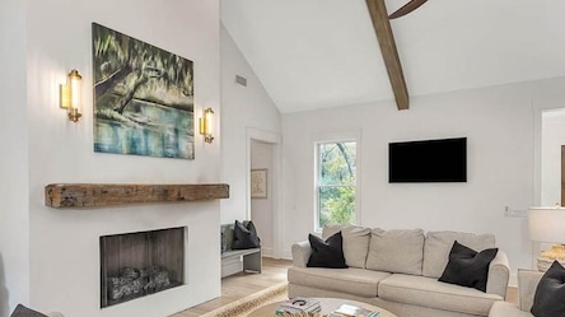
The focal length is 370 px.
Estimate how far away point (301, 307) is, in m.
2.728
